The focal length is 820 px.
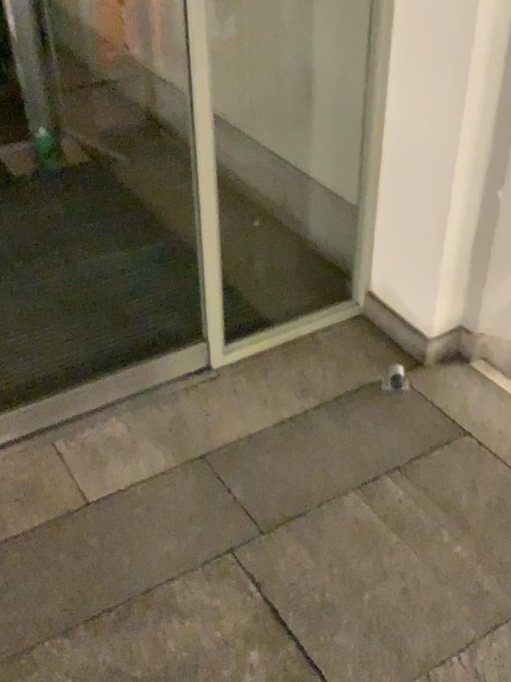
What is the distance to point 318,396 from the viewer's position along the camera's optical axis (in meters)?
2.70

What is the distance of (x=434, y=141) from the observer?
2.53 metres

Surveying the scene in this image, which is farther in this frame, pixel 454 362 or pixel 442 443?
pixel 454 362

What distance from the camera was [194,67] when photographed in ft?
7.55

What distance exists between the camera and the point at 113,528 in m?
2.27

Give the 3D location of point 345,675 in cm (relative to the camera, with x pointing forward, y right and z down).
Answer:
(191, 21, 77)

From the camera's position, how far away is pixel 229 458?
2483 mm

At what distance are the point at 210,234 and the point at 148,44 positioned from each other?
2.35m

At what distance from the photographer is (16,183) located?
13.2ft

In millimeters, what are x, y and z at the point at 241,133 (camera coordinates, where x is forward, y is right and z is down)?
(3860, -67, -973)

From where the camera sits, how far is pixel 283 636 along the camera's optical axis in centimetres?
200

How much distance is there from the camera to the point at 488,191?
2.61 meters

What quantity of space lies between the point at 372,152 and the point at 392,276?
17.2 inches

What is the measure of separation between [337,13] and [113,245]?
132 cm

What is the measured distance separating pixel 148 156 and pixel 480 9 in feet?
7.69

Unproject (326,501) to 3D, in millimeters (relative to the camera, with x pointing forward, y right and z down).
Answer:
(2338, 201, 455)

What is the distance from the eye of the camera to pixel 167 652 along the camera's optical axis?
6.47ft

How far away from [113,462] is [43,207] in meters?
1.75

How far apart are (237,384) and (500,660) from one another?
47.4 inches
